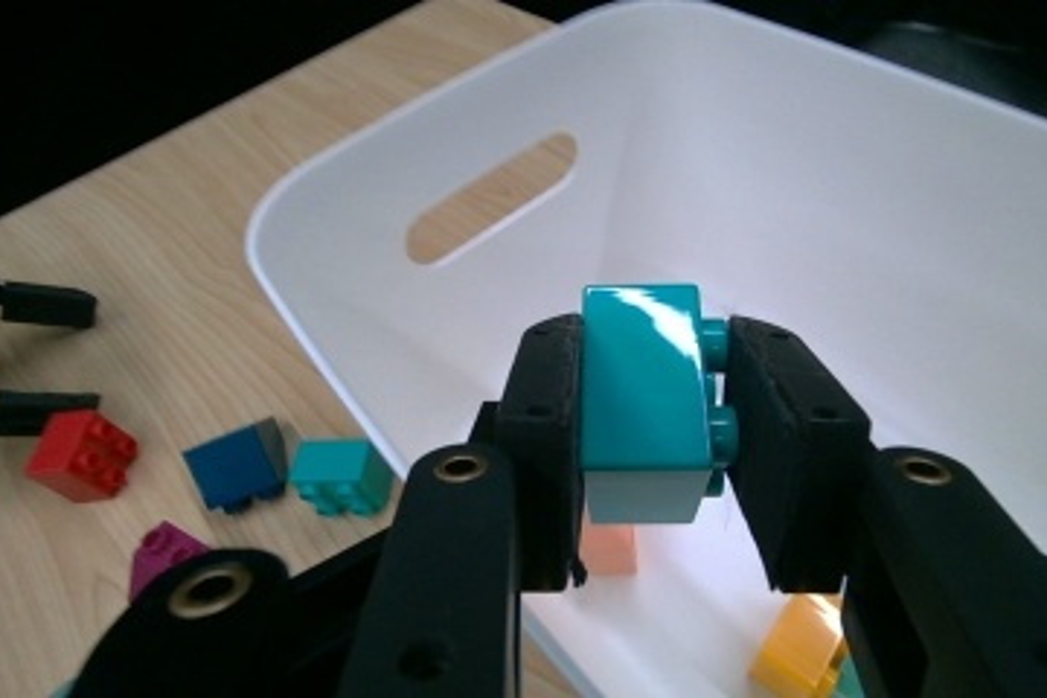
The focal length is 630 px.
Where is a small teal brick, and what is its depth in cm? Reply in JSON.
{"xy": [658, 437], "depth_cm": 9.4}
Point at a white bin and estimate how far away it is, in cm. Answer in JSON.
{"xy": [984, 254], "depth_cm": 20.3}
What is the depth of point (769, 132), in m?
0.238
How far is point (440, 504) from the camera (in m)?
0.065
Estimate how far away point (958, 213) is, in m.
0.202
